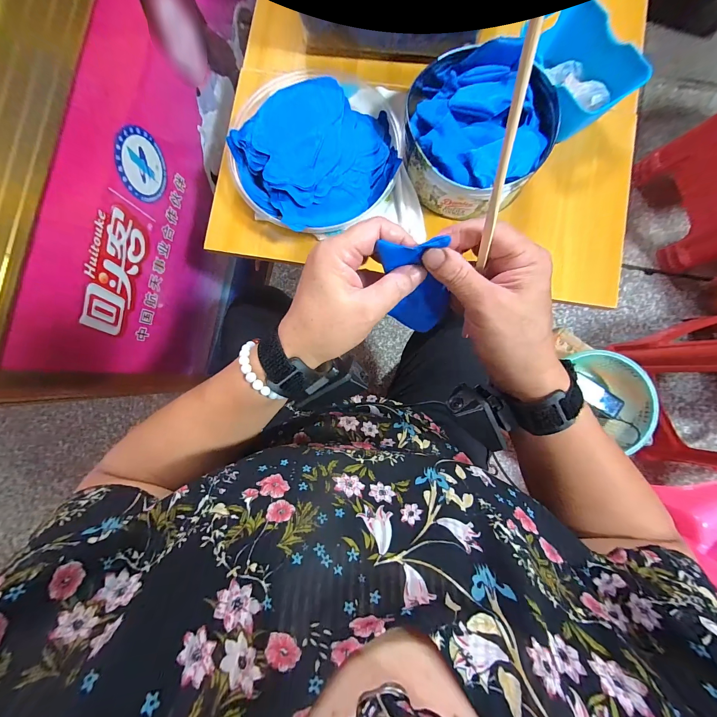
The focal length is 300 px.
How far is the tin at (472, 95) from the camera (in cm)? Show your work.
Opposite edges: (483, 43), (483, 216)
Actual size ≈ 22.3 cm
Size in pixels = 216 − 43 = 173 px
Depth = focal length × actual size / size in pixels = 300 × 22.3 / 173 = 38.7 cm
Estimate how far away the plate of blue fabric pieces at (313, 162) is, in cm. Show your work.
Opposite edges: (227, 150), (398, 151)
Actual size ≈ 23.9 cm
Size in pixels = √((398 − 227)² + (151 − 150)²) = 171 px
Depth = focal length × actual size / size in pixels = 300 × 23.9 / 171 = 41.9 cm
